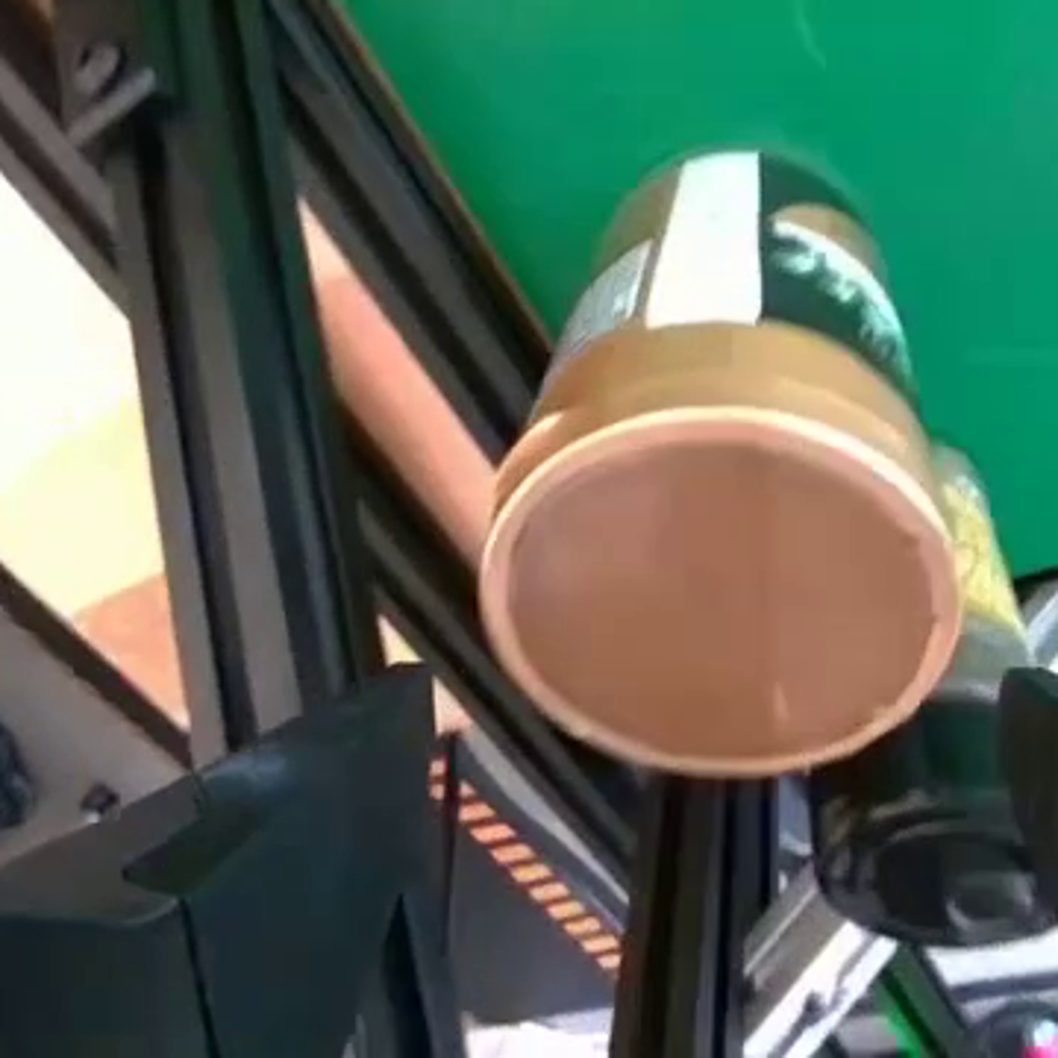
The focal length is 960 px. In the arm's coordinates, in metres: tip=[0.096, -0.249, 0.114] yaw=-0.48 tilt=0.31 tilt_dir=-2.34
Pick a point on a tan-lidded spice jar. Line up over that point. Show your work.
Tan-lidded spice jar: at (724, 592)
Going straight down, the gripper lands at: (689, 623)
Gap right in the image ≈ 0.004 m
Gap up in the image ≈ 0.005 m
Image right, in the arm's axes = (cos(yaw), sin(yaw)) = (cos(-0.48), sin(-0.48)) = (0.887, -0.462)
Image up, in the arm's axes = (-sin(yaw), cos(yaw)) = (0.462, 0.887)
Move = gap right × image right + gap up × image up = 0.004 × (0.887, -0.462) + 0.005 × (0.462, 0.887) = (0.006, 0.003) m
New position = tip + move = (0.096, -0.249) + (0.006, 0.003) = (0.102, -0.246) m
Distance to move = √(0.006² + 0.003²) = 0.007 m
Lined up before moving (within 0.02 m)? 0.007 < 0.02, so yes
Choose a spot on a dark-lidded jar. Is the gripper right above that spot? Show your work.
Dark-lidded jar: at (912, 841)
Going straight down, the gripper lands at: (689, 623)
Gap right in the image ≈ 0.038 m
Gap up in the image ≈ -0.047 m
Image right, in the arm's axes = (cos(yaw), sin(yaw)) = (cos(-0.48), sin(-0.48)) = (0.887, -0.462)
Image up, in the arm's axes = (-sin(yaw), cos(yaw)) = (0.462, 0.887)
Move = gap right × image right + gap up × image up = 0.038 × (0.887, -0.462) + (-0.047) × (0.462, 0.887) = (0.012, -0.059) m
New position = tip + move = (0.096, -0.249) + (0.012, -0.059) = (0.108, -0.308) m
Distance to move = √(0.012² + (-0.059)²) = 0.060 m
Lined up (within 0.02 m)? 0.060 ≥ 0.02, so no
